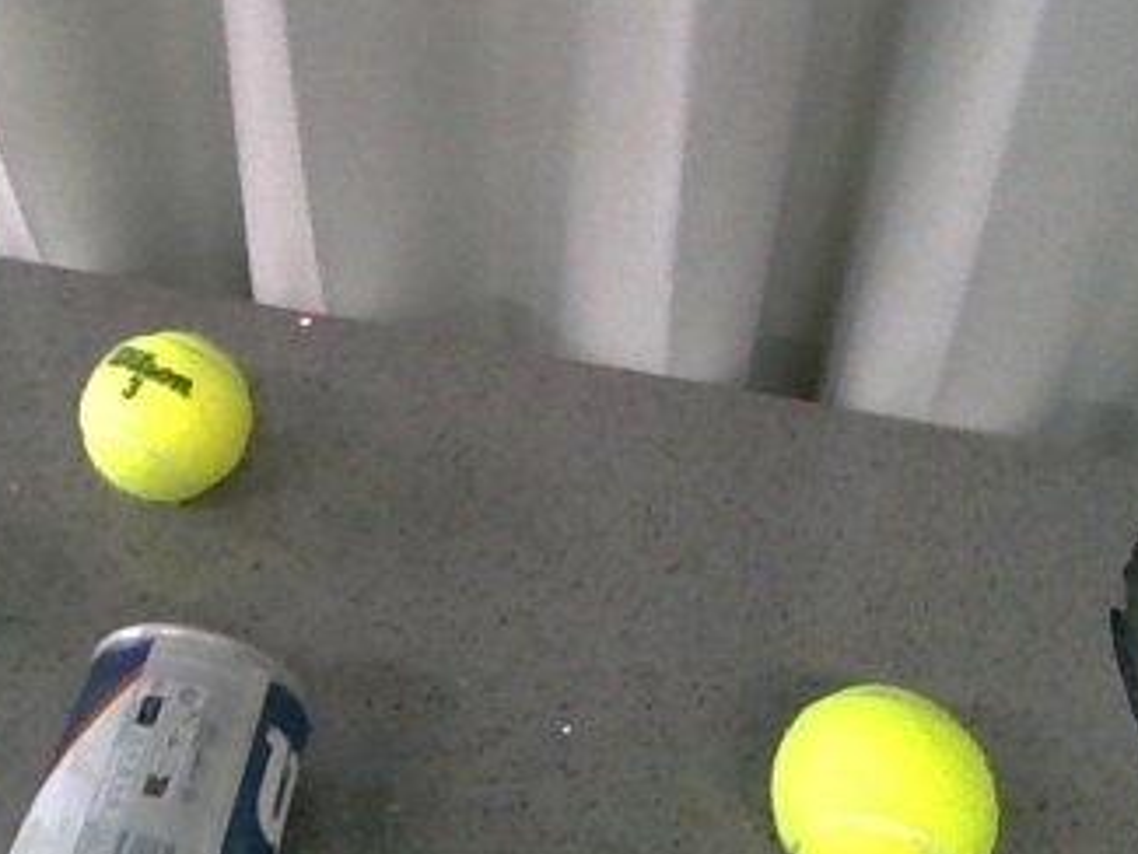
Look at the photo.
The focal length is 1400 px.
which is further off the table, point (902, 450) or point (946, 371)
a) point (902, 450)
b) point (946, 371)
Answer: b) point (946, 371)
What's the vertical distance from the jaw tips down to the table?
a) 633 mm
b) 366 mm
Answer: b) 366 mm
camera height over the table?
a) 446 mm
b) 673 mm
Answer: a) 446 mm
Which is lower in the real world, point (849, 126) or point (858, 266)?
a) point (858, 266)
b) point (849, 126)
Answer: a) point (858, 266)
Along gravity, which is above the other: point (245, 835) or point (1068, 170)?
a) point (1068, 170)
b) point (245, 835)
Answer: a) point (1068, 170)
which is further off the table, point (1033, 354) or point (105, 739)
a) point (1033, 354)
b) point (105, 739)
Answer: b) point (105, 739)
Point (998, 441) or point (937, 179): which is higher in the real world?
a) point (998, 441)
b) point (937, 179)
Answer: b) point (937, 179)
